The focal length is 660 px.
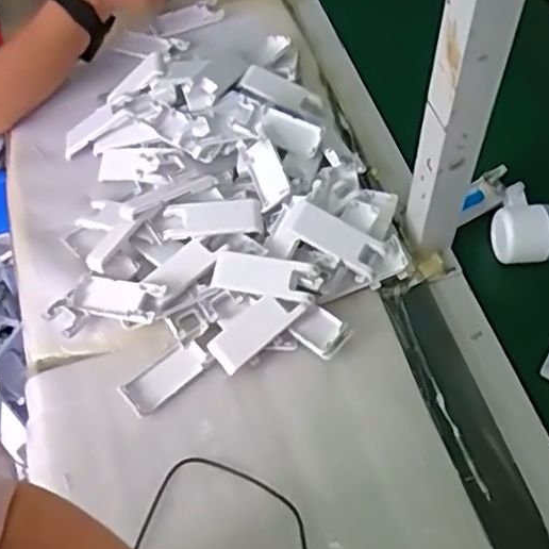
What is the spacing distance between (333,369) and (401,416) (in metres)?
0.08

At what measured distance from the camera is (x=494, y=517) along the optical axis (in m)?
0.56

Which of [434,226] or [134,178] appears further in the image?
[134,178]

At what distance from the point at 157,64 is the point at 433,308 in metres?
0.42

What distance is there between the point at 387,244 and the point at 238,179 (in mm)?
182

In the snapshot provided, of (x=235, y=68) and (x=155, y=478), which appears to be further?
(x=235, y=68)

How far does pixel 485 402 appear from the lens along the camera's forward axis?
62.0 centimetres

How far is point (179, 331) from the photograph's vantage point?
64.8cm

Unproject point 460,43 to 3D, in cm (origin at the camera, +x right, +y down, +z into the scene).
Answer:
(13.6, -17.0, 48.4)

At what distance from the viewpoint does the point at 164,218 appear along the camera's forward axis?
67.5 cm

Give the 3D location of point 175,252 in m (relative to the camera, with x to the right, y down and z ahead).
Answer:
(-0.102, -0.022, 0.674)

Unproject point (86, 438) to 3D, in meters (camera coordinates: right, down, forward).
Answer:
(-0.172, 0.150, 0.600)

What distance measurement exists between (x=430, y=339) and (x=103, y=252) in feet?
1.11

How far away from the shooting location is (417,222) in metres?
0.65

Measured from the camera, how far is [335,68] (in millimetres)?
906

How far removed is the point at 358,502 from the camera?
57.4cm

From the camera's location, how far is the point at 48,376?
24.82 inches

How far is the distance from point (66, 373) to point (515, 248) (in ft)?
1.51

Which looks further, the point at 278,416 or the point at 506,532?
the point at 278,416

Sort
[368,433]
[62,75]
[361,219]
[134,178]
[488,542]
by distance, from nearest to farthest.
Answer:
[488,542] < [368,433] < [361,219] < [134,178] < [62,75]

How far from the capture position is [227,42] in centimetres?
90.5

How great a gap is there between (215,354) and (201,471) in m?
0.11

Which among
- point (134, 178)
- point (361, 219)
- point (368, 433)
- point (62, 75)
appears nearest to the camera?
point (368, 433)
